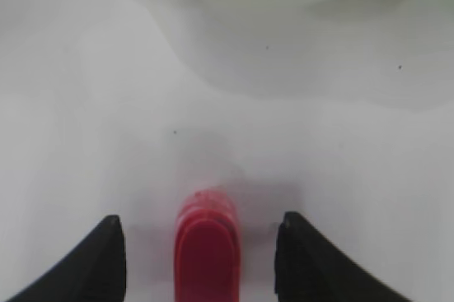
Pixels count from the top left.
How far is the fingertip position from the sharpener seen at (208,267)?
Approximately 0.5 inches.
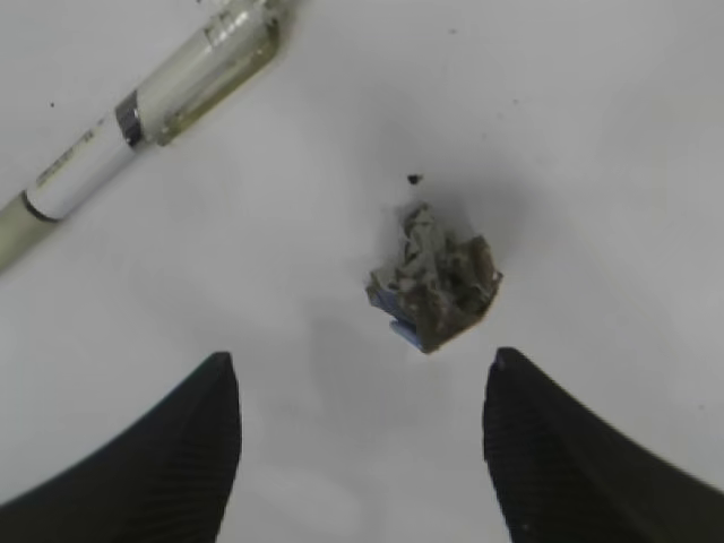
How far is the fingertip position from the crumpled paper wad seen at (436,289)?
Approximately 1.2 inches.
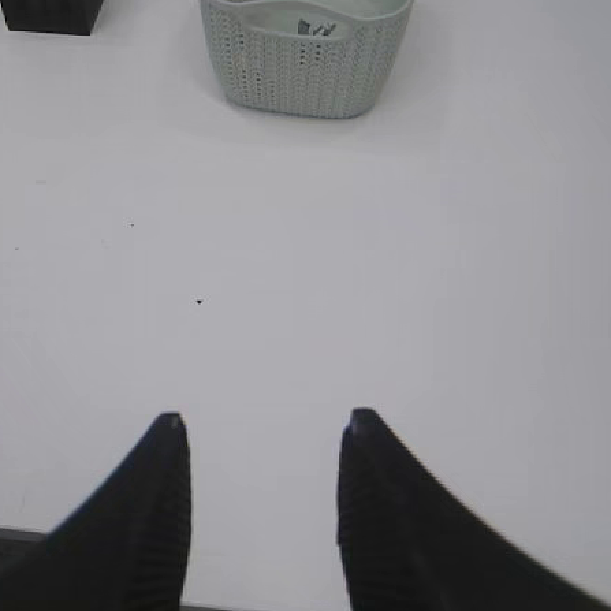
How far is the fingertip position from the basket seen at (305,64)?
Approximately 15.6 inches.
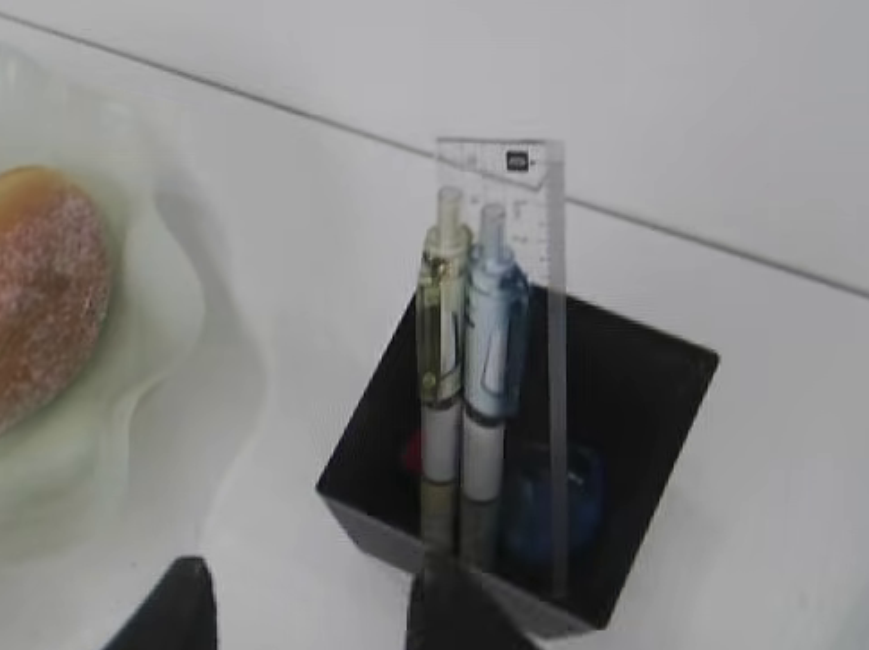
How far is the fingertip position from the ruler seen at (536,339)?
Approximately 5.0 inches.
